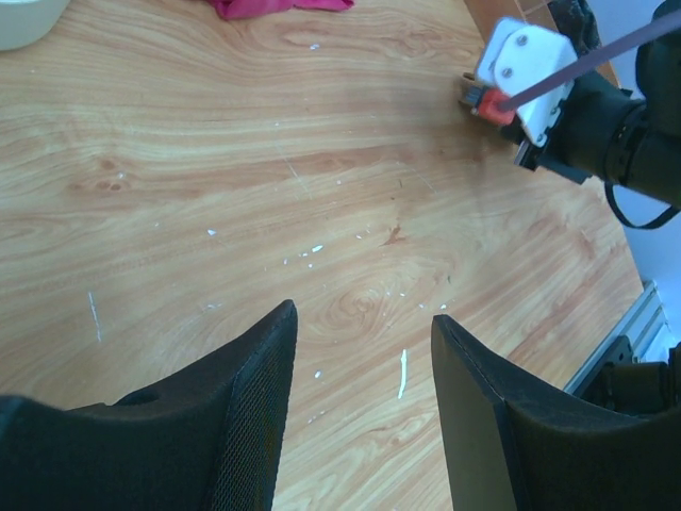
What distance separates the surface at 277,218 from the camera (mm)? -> Around 282 millimeters.
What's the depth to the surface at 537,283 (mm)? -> I'd estimate 469 millimeters.
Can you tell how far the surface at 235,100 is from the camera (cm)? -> 28.1 centimeters from the camera.
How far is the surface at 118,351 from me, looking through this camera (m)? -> 0.211 meters.
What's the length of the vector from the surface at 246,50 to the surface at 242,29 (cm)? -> 1.5 centimeters or so.
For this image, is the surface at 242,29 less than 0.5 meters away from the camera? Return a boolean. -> true
